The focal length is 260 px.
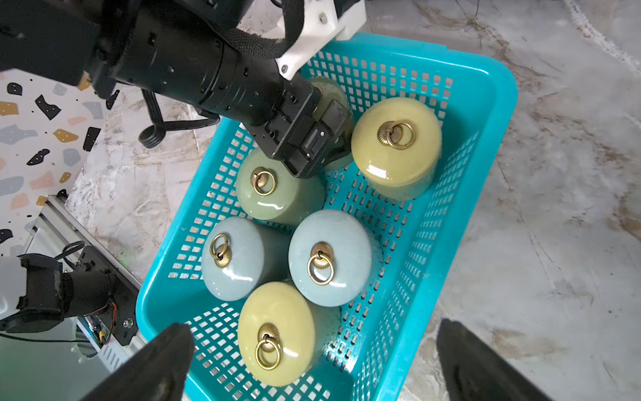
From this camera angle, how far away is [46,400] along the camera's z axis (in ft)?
1.512

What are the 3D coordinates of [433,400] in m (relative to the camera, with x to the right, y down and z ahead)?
(0.111, 0.182, 0.270)

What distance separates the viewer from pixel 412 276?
230mm

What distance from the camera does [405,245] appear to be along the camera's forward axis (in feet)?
0.979

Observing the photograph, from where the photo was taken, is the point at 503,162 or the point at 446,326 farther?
the point at 503,162

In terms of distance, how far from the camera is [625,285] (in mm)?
235

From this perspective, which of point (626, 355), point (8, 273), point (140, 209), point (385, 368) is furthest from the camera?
point (140, 209)

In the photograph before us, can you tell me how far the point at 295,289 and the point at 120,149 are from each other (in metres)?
0.511

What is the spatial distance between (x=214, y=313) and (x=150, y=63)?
0.904ft

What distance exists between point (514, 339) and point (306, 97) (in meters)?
0.279

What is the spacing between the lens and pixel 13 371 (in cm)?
50.7

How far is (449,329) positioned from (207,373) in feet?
0.813

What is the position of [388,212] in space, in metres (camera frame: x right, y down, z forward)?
(0.081, 0.012, 0.317)

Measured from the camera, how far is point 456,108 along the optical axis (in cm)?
24.8

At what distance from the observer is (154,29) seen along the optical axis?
0.126 m

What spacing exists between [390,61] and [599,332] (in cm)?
28.8

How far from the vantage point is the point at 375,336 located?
0.281 metres

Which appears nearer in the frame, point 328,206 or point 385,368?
point 385,368

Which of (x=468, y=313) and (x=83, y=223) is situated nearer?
(x=468, y=313)

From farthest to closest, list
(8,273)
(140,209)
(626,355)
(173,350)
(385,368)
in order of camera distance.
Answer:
(140,209) > (8,273) > (626,355) > (385,368) > (173,350)

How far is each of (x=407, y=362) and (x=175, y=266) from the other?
257mm

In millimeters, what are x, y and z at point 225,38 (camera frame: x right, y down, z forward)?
(-56, -89, 148)

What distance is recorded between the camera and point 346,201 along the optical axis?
1.098 ft
